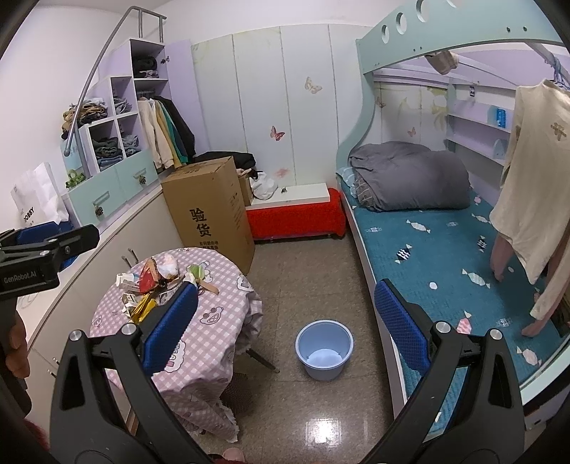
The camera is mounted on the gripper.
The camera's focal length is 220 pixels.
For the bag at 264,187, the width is 22 cm.
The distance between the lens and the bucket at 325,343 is 98 cm.
